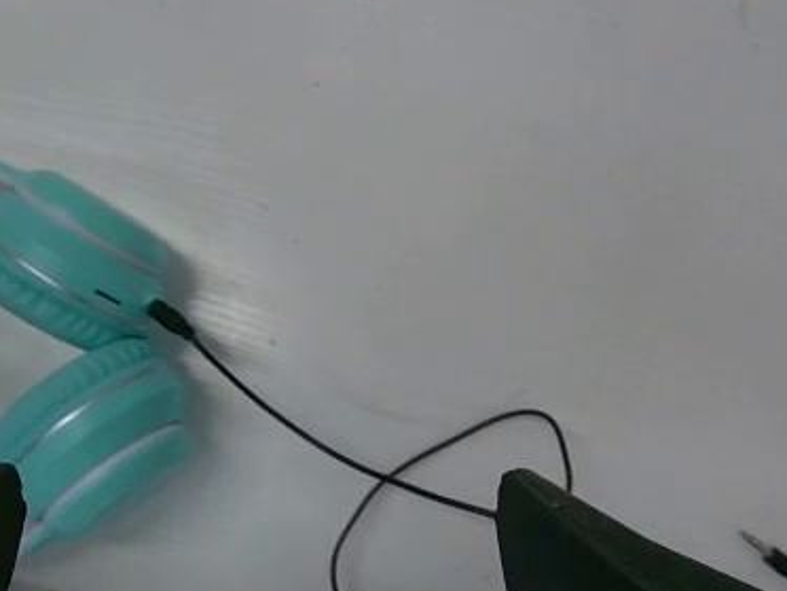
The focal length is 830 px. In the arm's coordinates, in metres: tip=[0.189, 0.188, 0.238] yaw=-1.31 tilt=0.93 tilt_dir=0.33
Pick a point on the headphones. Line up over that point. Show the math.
Headphones: pixel (72, 267)
Spot straight below the gripper: (323, 452)
Offset right in the image: about -0.088 m
Offset up in the image: about 0.069 m
Image right, in the arm's axes = (cos(yaw), sin(yaw)) = (cos(-1.31), sin(-1.31)) = (0.258, -0.966)
Image up, in the arm's axes = (-sin(yaw), cos(yaw)) = (0.966, 0.258)
Move = offset right * image right + offset up * image up = -0.088 * (0.258, -0.966) + 0.069 * (0.966, 0.258) = (0.044, 0.103) m
Goal = tip + move = (0.189, 0.188) + (0.044, 0.103) = (0.233, 0.291) m
Distance to move = sqrt(0.044^2 + 0.103^2) = 0.112 m
Lined up before moving (within 0.02 m)? 0.112 >= 0.02, so no
